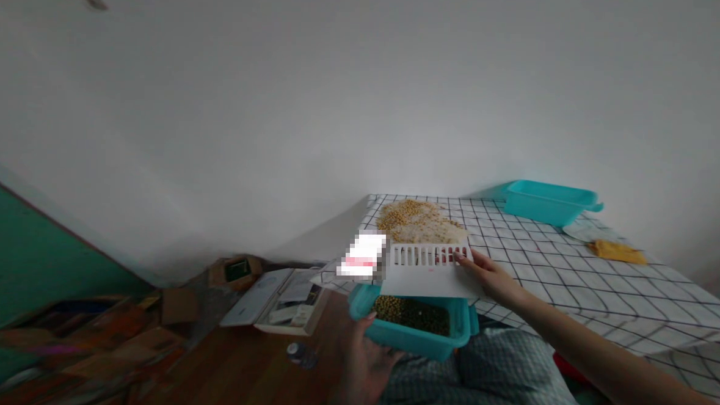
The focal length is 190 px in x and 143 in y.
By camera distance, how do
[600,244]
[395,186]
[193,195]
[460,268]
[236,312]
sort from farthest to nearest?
[193,195], [236,312], [395,186], [600,244], [460,268]

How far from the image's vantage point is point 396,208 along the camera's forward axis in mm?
589

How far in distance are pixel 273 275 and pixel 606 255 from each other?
1.365 meters

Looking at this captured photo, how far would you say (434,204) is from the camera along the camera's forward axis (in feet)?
1.990

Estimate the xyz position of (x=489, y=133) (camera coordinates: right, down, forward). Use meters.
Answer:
(0.422, -0.297, 0.572)

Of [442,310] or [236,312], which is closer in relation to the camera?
[442,310]

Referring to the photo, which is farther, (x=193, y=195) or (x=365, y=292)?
(x=193, y=195)

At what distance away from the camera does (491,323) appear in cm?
42.1

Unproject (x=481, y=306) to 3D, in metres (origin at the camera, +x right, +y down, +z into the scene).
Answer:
(0.282, 0.322, 0.404)

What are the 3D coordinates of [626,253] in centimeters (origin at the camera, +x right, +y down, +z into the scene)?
(56.4, 14.4, 31.9)

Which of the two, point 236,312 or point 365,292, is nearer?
point 365,292

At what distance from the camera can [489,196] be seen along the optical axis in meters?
0.610

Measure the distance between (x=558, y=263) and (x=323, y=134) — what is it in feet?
2.955

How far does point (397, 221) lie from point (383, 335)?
0.310 metres

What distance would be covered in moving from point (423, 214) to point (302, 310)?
33.18 inches

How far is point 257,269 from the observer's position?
1.260 m

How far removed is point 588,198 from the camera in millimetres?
400

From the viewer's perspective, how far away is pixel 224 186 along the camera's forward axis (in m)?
1.110

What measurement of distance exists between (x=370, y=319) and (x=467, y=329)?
0.486ft

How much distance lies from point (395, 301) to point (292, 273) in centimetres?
87.4

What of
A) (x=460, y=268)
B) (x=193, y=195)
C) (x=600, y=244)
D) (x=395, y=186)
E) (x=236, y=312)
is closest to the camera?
(x=460, y=268)

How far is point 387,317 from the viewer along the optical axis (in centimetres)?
37.6

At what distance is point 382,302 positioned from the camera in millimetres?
416
